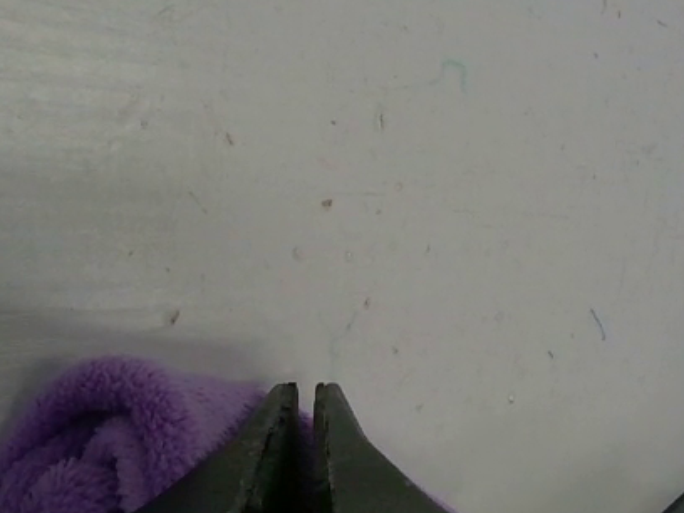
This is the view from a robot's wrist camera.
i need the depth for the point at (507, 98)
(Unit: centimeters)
21.9 centimeters.
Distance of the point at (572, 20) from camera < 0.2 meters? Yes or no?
No.
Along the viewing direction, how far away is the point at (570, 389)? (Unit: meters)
0.276 meters.
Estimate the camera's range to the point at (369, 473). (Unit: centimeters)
9.1 centimeters.
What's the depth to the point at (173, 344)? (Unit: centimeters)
13.6 centimeters.
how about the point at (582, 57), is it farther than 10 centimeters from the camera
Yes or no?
Yes.
